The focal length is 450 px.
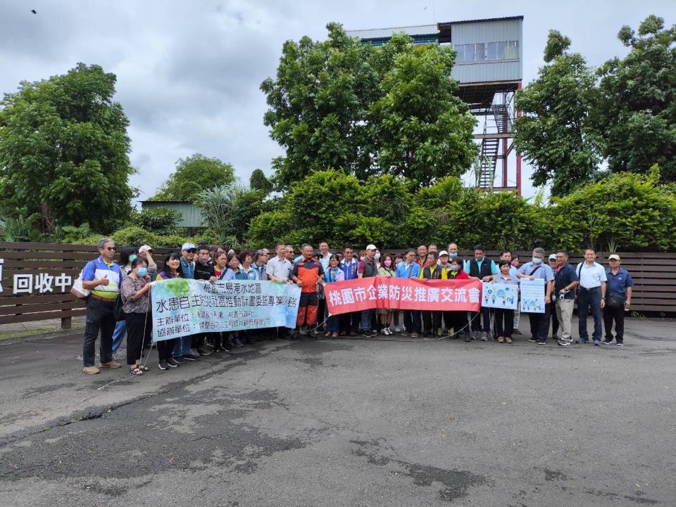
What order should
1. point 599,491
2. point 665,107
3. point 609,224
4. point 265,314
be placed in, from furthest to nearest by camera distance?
point 665,107, point 609,224, point 265,314, point 599,491

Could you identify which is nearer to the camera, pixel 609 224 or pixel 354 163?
pixel 609 224

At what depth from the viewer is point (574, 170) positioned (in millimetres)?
19781

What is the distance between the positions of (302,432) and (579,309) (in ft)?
23.4

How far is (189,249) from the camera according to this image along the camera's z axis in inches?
306

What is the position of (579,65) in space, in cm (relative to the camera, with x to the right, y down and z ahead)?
(1106, -860, 2077)

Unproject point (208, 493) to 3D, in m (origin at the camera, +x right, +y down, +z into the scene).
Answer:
(-0.91, 1.69, 3.19)

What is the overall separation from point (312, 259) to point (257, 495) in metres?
6.43

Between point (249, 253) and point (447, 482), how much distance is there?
636cm

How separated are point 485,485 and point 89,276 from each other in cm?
548

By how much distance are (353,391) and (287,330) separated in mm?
4219

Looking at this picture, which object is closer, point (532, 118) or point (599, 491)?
point (599, 491)

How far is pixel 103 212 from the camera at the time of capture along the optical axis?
2327 cm

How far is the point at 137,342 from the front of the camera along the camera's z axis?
21.0ft

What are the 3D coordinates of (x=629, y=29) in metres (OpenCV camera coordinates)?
(12.90, -9.95, 20.12)

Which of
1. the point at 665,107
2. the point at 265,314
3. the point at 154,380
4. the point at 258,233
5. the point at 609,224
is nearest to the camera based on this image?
the point at 154,380

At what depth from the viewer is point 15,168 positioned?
2159 centimetres

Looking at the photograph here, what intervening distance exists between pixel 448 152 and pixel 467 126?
6.99ft

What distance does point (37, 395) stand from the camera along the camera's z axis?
17.5 feet

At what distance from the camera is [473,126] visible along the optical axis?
1950cm

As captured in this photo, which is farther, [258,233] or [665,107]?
[665,107]

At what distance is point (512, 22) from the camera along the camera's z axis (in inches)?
1142

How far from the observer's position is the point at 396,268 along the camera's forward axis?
33.0 feet
